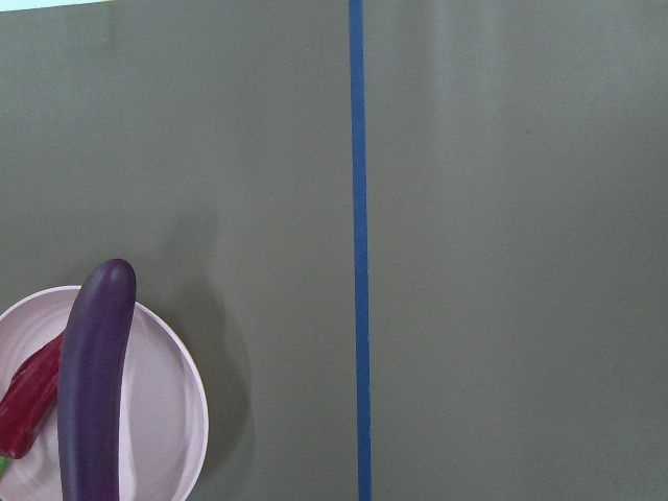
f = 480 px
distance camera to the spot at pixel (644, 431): 0.340 m
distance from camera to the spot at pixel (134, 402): 0.384 m
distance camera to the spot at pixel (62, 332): 0.374 m
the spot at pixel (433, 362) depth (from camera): 0.357 m
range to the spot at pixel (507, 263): 0.348 m
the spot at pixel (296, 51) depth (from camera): 0.362 m
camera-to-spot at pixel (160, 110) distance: 0.379 m
